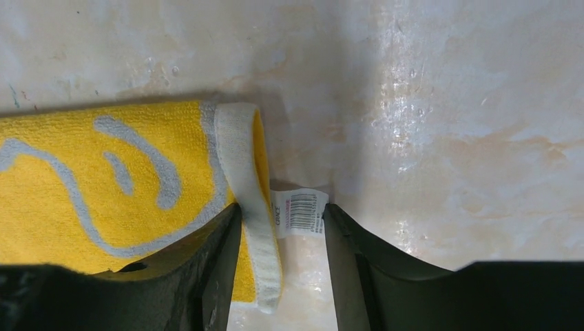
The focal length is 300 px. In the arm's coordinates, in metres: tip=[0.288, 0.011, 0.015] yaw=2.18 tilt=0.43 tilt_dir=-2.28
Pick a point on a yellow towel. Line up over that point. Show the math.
Yellow towel: pixel (120, 175)
Spot straight below the gripper: (285, 205)
Offset right in the picture ≈ -0.082 m
Offset up in the picture ≈ 0.014 m
Picture right, in the arm's axes = (cos(yaw), sin(yaw)) = (cos(2.18), sin(2.18)) = (-0.572, 0.820)
Picture up, in the arm's axes = (-sin(yaw), cos(yaw)) = (-0.820, -0.572)
Move = offset right × picture right + offset up × picture up = -0.082 × (-0.572, 0.820) + 0.014 × (-0.820, -0.572) = (0.035, -0.075) m
Goal = tip + move = (0.288, 0.011) + (0.035, -0.075) = (0.323, -0.064) m
Distance to move = √(0.035² + (-0.075)²) = 0.083 m
Lined up to begin with (within 0.02 m)? 0.083 ≥ 0.02, so no
